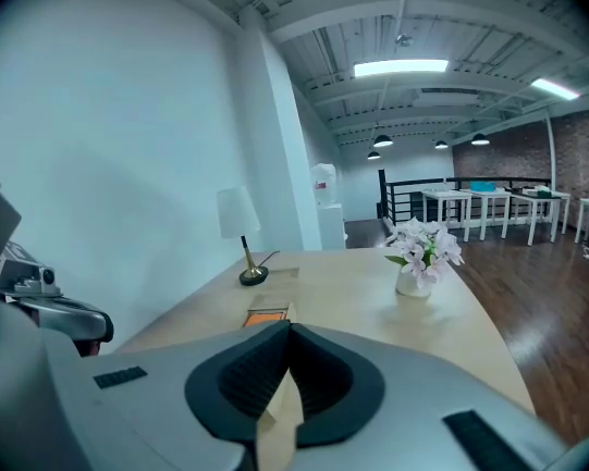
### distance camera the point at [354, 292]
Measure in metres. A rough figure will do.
0.47 metres

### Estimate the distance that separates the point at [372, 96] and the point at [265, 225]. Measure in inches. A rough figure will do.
148 inches

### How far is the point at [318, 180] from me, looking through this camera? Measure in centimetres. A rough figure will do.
172 centimetres

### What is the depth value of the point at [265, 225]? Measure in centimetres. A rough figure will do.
124 centimetres

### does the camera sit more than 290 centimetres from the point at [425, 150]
yes

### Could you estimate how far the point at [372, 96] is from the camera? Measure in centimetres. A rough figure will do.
271 centimetres

